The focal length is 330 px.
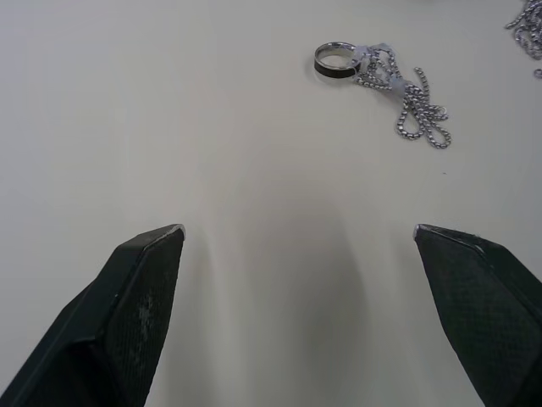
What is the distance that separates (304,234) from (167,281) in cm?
5.6

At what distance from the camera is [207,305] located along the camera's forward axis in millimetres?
116

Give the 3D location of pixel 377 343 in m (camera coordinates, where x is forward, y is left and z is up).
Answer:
(0.107, -0.034, -0.045)

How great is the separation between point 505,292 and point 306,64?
0.432ft

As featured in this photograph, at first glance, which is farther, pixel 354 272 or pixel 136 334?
pixel 354 272

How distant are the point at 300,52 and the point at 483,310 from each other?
0.14m

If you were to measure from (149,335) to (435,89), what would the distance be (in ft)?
0.52

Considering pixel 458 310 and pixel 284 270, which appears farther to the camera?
pixel 284 270

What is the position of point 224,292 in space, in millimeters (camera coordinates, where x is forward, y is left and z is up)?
(118, 16, -31)

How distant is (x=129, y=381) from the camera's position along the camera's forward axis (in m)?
0.06

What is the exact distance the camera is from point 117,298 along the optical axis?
60 millimetres

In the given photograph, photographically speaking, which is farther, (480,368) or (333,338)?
(333,338)

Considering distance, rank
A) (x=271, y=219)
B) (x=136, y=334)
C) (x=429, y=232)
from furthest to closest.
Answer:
(x=271, y=219) → (x=429, y=232) → (x=136, y=334)

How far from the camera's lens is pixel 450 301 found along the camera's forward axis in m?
0.08

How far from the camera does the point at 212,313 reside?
0.378 feet

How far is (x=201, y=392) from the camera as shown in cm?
10.5

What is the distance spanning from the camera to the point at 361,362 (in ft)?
0.35

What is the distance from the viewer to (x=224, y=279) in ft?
0.39

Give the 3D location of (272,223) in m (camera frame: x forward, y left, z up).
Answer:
(0.127, -0.001, -0.008)

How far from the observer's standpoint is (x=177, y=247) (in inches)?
3.74

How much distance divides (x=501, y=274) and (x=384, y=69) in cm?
11.6

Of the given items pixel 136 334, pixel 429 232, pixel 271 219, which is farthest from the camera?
pixel 271 219

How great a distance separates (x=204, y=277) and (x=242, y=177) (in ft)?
0.14
